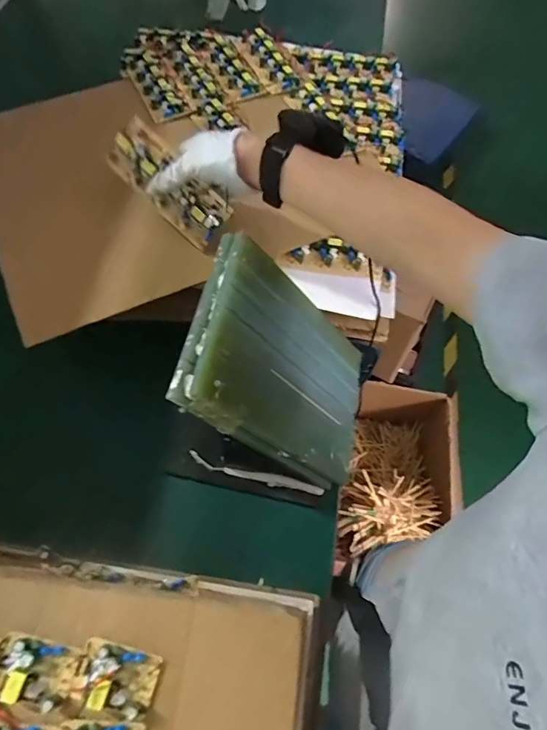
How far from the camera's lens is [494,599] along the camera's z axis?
22.1 cm

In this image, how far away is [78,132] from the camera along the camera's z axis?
2.041 ft

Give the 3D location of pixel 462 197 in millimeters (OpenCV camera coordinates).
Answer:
(919, -812, 2229)

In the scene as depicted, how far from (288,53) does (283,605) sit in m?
0.749

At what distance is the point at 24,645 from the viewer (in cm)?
28.9

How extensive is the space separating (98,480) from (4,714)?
0.605 metres

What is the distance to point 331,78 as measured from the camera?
0.703 m

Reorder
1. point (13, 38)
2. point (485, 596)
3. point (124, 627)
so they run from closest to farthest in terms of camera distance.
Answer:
point (485, 596)
point (124, 627)
point (13, 38)

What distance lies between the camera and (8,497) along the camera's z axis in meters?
0.766

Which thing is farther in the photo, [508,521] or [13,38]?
[13,38]

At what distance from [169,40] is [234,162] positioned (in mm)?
456

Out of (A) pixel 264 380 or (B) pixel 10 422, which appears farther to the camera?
(B) pixel 10 422

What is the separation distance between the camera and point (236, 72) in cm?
66.5

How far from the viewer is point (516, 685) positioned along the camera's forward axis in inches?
8.03

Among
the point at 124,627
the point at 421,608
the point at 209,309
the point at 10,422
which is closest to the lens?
the point at 421,608

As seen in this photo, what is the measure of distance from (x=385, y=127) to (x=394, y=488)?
800 millimetres

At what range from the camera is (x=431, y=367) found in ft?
3.780

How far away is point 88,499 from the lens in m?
0.840

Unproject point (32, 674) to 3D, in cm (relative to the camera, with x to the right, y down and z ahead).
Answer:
(-15.4, 19.9, 29.1)

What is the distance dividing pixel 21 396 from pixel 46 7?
0.885m

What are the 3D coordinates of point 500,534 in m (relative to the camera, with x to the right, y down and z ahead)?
(0.114, 0.085, 0.228)

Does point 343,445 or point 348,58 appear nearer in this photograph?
point 343,445

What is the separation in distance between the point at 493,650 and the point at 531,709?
0.025 metres
